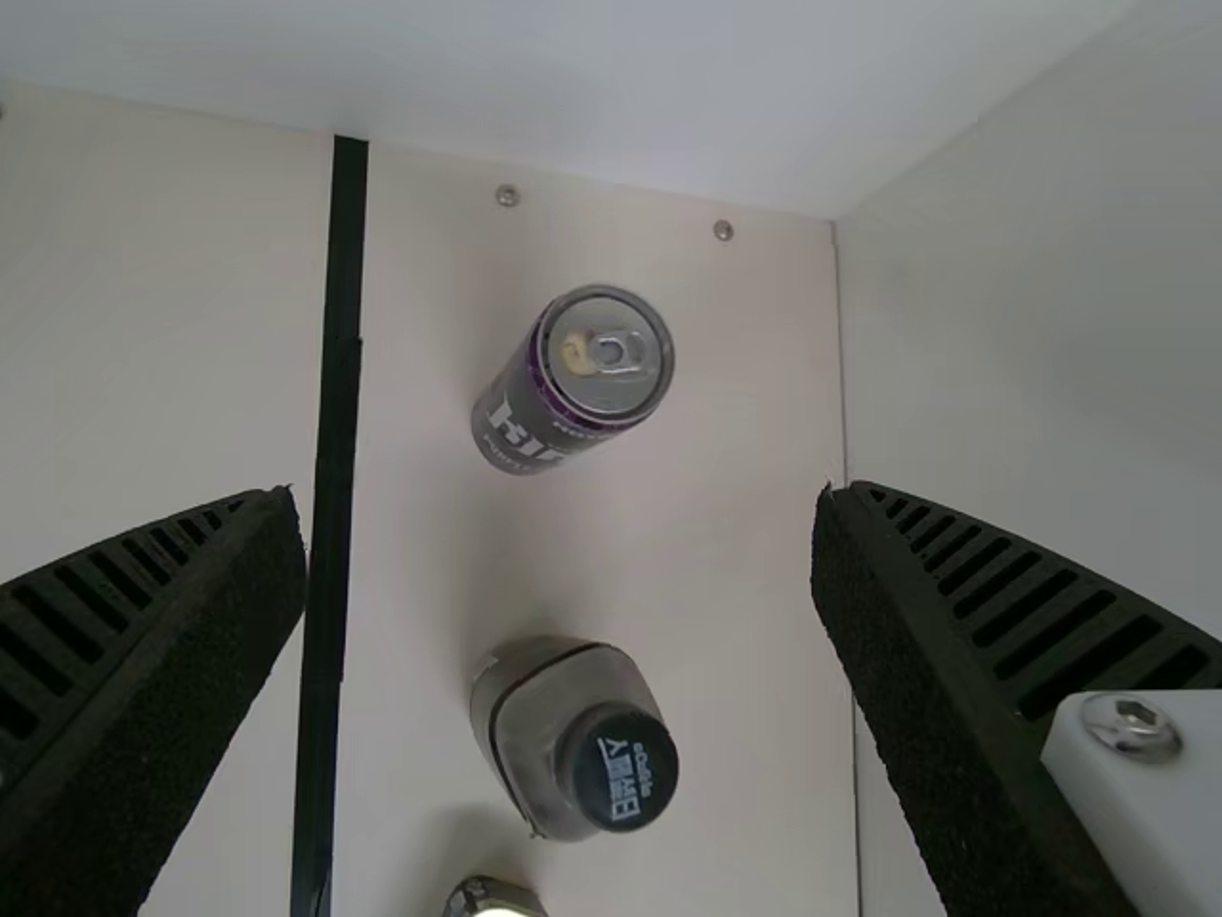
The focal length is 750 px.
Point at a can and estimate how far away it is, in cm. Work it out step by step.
Position in the image: (592, 371)
Endpoints: (519, 346), (628, 427)
Size in pixels = sqrt((628 - 519)^2 + (427 - 346)^2) = 136 px
True size: about 5.1 cm
Depth = focal length * true size / size in pixels = 750 * 5.1 / 136 = 28.1 cm
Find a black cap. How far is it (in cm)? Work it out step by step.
Position in the image: (617, 763)
Endpoints: (575, 721), (663, 808)
Size in pixels = sqrt((663 - 575)^2 + (808 - 721)^2) = 124 px
True size: about 4.1 cm
Depth = focal length * true size / size in pixels = 750 * 4.1 / 124 = 24.8 cm
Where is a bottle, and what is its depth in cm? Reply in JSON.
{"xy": [566, 721], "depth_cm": 26.4}
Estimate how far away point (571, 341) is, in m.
0.28
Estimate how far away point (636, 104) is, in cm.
38.9
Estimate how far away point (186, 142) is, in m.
0.39
